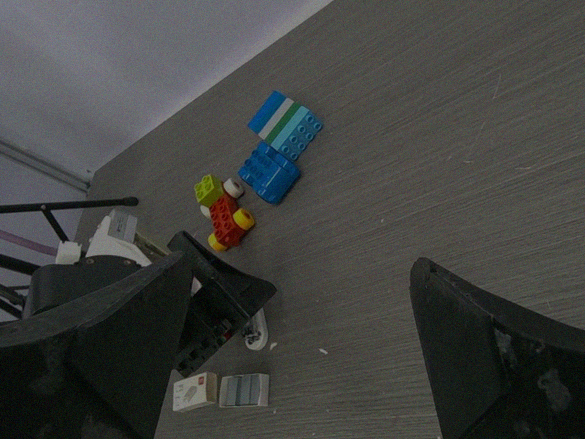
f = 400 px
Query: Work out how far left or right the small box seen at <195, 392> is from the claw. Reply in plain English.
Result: Roughly 11.9 cm left.
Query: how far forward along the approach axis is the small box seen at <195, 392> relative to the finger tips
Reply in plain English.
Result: 4.6 cm along the approach axis.
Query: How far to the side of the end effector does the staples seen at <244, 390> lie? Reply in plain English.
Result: 5.9 cm left or so.
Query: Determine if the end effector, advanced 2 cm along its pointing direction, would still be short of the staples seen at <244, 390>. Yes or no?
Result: Yes.
